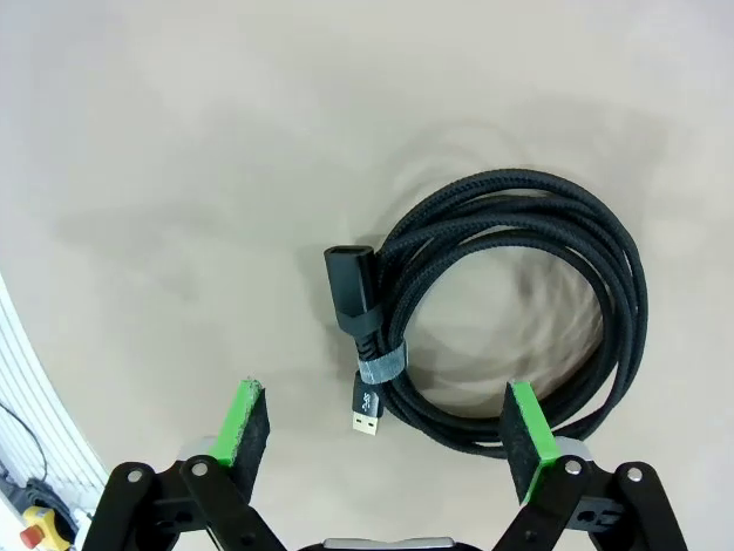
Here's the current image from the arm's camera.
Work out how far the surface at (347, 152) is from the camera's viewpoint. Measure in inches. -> 6.1in
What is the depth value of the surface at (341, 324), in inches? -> 6.0in
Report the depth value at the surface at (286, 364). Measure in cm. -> 19.2cm
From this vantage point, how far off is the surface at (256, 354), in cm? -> 19.2cm
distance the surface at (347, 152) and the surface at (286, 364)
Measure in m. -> 0.099m
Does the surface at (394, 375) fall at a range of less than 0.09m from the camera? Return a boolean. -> false
